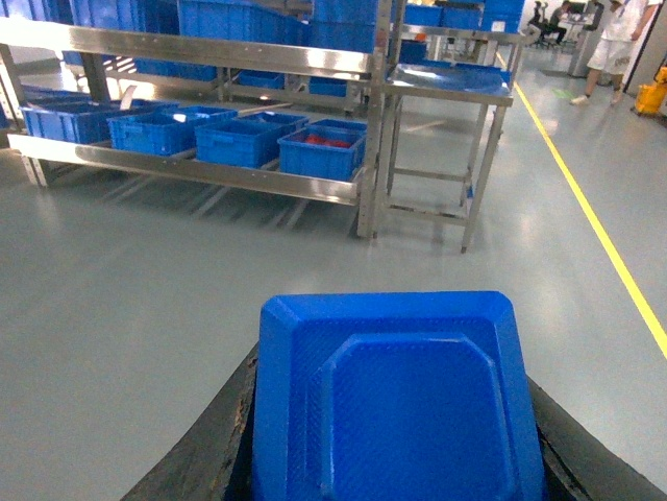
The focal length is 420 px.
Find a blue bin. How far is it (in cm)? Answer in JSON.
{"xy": [394, 396], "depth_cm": 6.5}
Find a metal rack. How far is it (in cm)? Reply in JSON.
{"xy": [367, 192], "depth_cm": 208.0}
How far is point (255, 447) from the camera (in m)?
0.068
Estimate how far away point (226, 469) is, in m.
0.061
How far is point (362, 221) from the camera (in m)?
2.183
